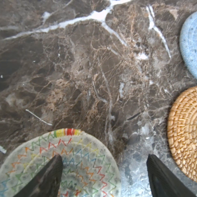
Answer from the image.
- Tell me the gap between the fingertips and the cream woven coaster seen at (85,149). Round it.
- about 2 centimeters
